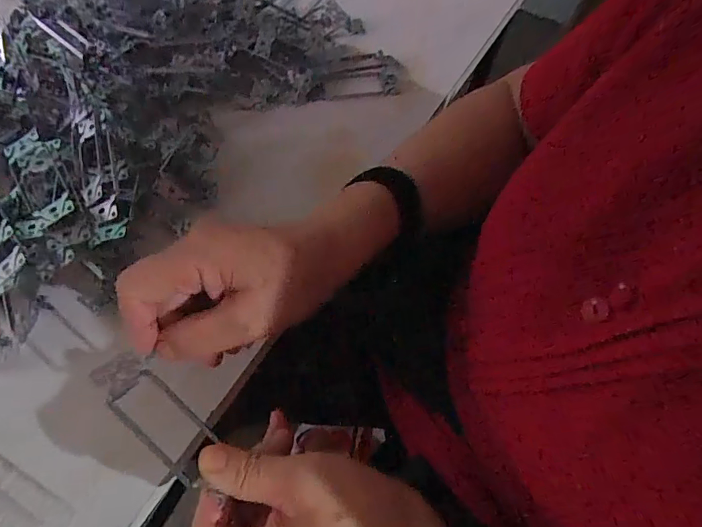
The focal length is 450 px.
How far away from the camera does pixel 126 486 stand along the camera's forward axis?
308mm

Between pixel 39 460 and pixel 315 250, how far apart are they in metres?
0.264

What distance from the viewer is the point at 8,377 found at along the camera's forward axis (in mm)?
337

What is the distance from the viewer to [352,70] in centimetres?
52.9

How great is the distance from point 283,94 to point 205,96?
0.085 metres

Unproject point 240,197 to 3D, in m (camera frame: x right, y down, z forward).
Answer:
(-0.112, -0.065, 0.438)

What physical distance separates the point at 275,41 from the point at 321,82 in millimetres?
70

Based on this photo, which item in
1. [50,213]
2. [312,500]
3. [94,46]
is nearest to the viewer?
[312,500]

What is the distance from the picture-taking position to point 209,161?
0.440m

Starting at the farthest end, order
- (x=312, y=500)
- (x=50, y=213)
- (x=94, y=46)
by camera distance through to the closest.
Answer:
1. (x=94, y=46)
2. (x=50, y=213)
3. (x=312, y=500)

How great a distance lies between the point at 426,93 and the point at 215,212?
0.918 feet

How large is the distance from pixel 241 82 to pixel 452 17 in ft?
0.973

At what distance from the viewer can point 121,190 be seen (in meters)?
0.385

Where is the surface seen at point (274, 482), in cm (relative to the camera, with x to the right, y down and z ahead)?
(-4.3, 11.9, 23.8)

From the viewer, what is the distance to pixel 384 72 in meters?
0.534

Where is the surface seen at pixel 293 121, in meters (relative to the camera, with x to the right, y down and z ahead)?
(-0.067, -0.156, 0.496)

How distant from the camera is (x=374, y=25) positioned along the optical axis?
0.590m

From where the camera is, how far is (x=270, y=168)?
46.0cm

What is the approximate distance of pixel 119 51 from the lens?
470 millimetres

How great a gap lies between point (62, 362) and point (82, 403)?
41 mm

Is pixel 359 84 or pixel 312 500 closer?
pixel 312 500

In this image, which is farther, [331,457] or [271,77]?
[271,77]

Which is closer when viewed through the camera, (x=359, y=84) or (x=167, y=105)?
(x=167, y=105)
